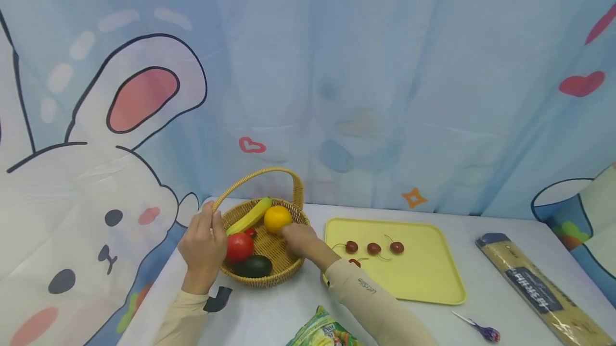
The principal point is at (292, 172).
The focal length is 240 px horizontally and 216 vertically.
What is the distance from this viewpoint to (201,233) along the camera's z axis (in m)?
0.398

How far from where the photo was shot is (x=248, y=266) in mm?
536

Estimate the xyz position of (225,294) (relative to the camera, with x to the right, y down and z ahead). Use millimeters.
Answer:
(-124, 252, 440)

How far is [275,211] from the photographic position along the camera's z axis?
0.627 metres

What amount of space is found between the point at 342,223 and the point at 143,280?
533mm

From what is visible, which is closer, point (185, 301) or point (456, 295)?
point (185, 301)

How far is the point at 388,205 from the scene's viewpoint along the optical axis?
0.719 m

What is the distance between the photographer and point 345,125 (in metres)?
0.536

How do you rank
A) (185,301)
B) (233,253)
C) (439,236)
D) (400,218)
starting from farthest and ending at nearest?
1. (400,218)
2. (439,236)
3. (233,253)
4. (185,301)

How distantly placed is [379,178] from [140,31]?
63.9 cm

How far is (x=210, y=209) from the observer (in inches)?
16.91

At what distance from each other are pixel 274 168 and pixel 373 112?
0.810 feet

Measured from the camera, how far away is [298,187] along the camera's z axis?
0.583 meters

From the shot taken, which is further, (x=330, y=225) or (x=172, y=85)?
(x=330, y=225)

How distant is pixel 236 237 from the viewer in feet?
1.937

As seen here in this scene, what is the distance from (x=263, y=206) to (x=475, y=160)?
20.67 inches

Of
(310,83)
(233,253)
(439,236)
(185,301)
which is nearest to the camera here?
(185,301)

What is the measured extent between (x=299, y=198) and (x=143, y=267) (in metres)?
0.425

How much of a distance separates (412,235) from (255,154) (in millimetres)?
489

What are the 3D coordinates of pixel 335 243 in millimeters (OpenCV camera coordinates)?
(118, 210, 632)

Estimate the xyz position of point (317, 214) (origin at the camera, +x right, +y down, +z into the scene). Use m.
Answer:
(0.083, 0.147, 0.748)

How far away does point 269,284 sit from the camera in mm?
541
